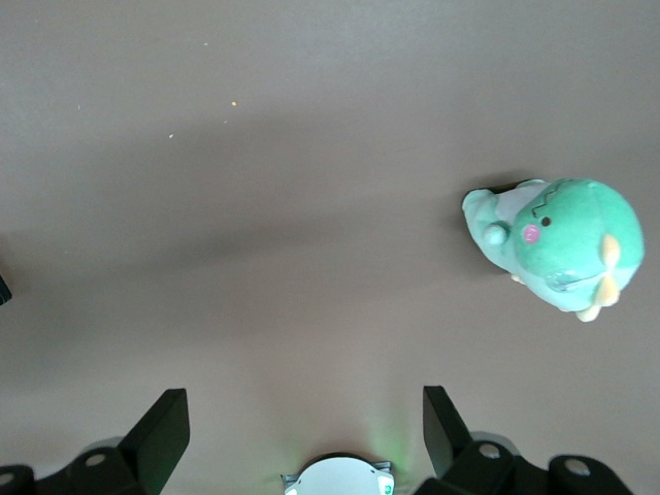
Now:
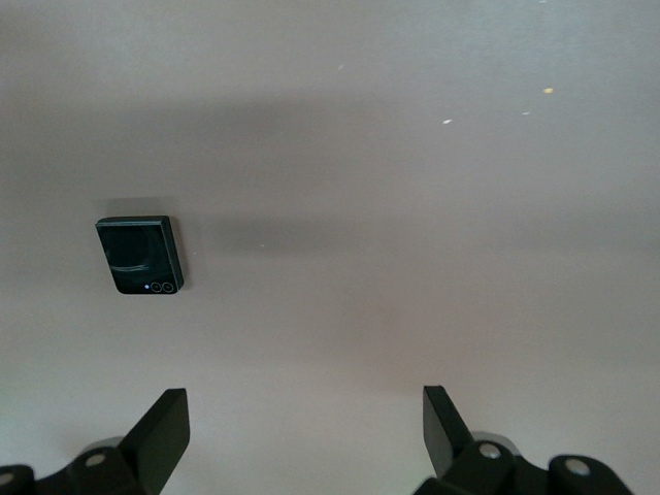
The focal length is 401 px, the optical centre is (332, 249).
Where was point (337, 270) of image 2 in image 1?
[131, 262]
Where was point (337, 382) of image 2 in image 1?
[164, 353]
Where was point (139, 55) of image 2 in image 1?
out of view
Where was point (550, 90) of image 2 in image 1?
[234, 104]
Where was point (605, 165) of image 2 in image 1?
[294, 151]
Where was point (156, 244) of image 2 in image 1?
out of view
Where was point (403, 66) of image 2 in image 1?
[124, 101]
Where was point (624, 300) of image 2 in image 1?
[349, 247]
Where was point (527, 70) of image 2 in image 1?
[213, 92]
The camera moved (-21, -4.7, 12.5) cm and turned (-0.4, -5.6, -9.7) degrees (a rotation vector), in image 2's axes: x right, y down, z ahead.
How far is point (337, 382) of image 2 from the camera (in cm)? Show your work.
Match in image 1: (164, 353)
Lens distortion: small
With the camera's turn undone = (164, 353) rotated by (0.4, 5.6, 9.7) degrees = (194, 321)
Shift in x = 194 - 337 = -143 px
Pixels from centre = 194 - 332 = -138 px
Depth = (focal length * move right - pixels from centre * move ahead) / shift = (401 * (-21) - (-138) * 12.5) / (-143) = (-8421 - (-1725)) / (-143) = -6696 / (-143) = 46.8 cm
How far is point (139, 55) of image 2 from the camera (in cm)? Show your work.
Match in image 1: out of view, so can't triangulate
Estimated depth ~ 33.8 cm
